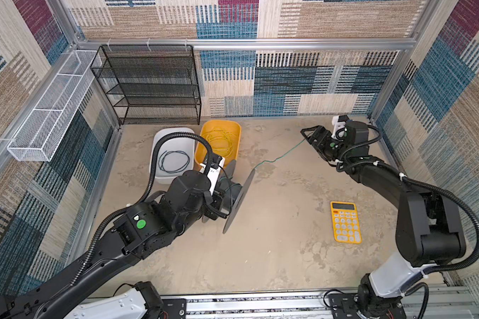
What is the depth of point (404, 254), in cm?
50.9
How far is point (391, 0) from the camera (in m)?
0.890
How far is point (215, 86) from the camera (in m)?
1.150
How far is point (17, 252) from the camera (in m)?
0.690
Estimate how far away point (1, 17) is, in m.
0.659
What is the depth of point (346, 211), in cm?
92.2
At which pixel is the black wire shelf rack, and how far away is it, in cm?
(147, 84), 112.3 cm
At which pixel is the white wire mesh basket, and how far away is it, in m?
(38, 137), 0.716 m
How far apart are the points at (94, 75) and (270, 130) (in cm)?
73.0
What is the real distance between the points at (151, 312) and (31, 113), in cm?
59.2
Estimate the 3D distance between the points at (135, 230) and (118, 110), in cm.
91.2
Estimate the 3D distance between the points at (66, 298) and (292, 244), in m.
0.646
